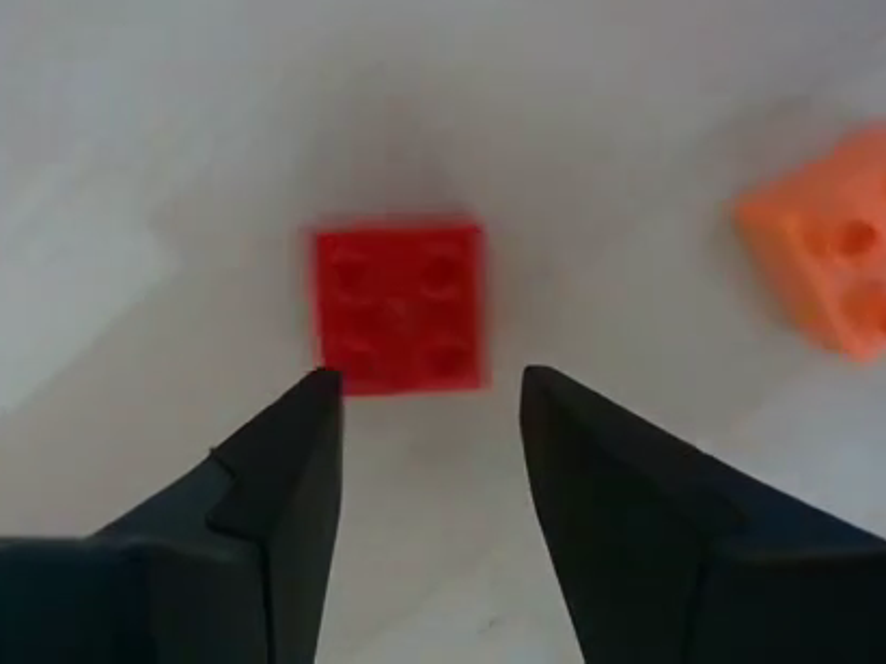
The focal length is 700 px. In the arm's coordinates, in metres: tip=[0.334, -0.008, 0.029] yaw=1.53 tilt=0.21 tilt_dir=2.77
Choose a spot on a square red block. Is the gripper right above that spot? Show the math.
Square red block: pixel (397, 305)
Spot straight below the gripper: (408, 377)
Offset right in the image ≈ -0.002 m
Offset up in the image ≈ 0.013 m
Image right, in the arm's axes = (cos(yaw), sin(yaw)) = (cos(1.53), sin(1.53)) = (0.041, 0.999)
Image up, in the arm's axes = (-sin(yaw), cos(yaw)) = (-0.999, 0.041)
Move = offset right · image right + offset up · image up = -0.002 · (0.041, 0.999) + 0.013 · (-0.999, 0.041) = (-0.013, -0.001) m
New position = tip + move = (0.334, -0.008) + (-0.013, -0.001) = (0.321, -0.009) m
Length of the move = √((-0.013)² + (-0.001)²) = 0.013 m
Lined up (within 0.02 m)? 0.013 < 0.02, so yes
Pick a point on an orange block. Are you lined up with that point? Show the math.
Orange block: pixel (876, 259)
Spot straight below the gripper: (408, 377)
Offset right in the image ≈ 0.082 m
Offset up in the image ≈ 0.021 m
Image right, in the arm's axes = (cos(yaw), sin(yaw)) = (cos(1.53), sin(1.53)) = (0.041, 0.999)
Image up, in the arm's axes = (-sin(yaw), cos(yaw)) = (-0.999, 0.041)
Move = offset right · image right + offset up · image up = 0.082 · (0.041, 0.999) + 0.021 · (-0.999, 0.041) = (-0.018, 0.083) m
New position = tip + move = (0.334, -0.008) + (-0.018, 0.083) = (0.316, 0.075) m
Length of the move = √((-0.018)² + 0.083²) = 0.085 m
Lined up (within 0.02 m)? 0.085 ≥ 0.02, so no
